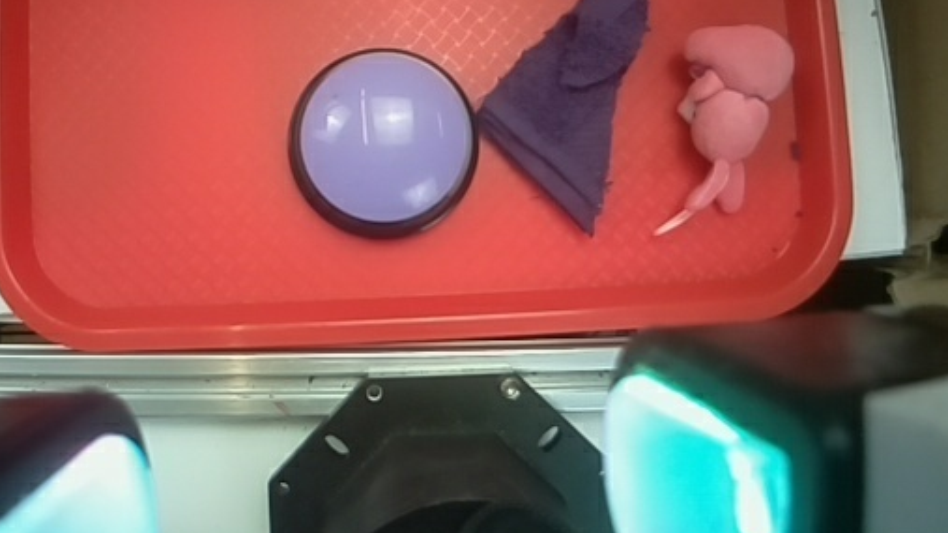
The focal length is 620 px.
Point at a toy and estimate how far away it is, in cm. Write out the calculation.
Pixel: (732, 107)
Edges: (716, 202), (744, 25)
Apparent size = √((744 - 716)² + (202 - 25)²) = 179 px
Physical size ≈ 8.3 cm
Distance from the camera = focal length × physical size / apparent size = 620 × 8.3 / 179 = 28.7 cm
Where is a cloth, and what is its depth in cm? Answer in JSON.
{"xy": [576, 96], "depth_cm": 28.9}
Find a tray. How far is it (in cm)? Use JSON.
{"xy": [101, 255], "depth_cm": 29.2}
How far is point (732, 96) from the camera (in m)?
0.271
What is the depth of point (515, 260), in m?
0.294
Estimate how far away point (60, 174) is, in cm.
29.4
